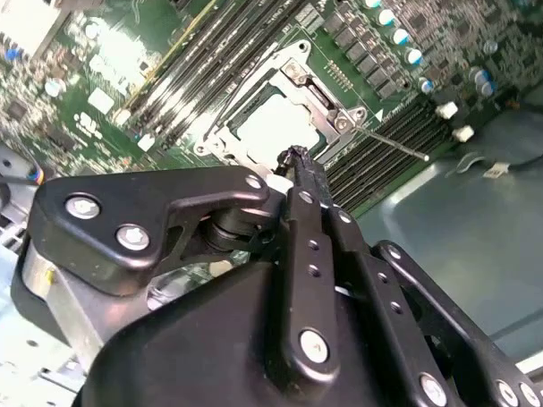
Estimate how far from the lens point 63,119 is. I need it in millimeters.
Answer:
About 236 millimeters.
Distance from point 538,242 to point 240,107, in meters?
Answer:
That's roughly 0.177 meters.
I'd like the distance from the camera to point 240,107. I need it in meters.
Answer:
The camera is 0.227 meters from point 240,107.
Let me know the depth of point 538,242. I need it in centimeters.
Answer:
Roughly 16.1 centimeters from the viewpoint.
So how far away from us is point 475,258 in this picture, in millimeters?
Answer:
Its depth is about 182 millimeters.
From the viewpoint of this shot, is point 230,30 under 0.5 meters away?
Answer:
Yes
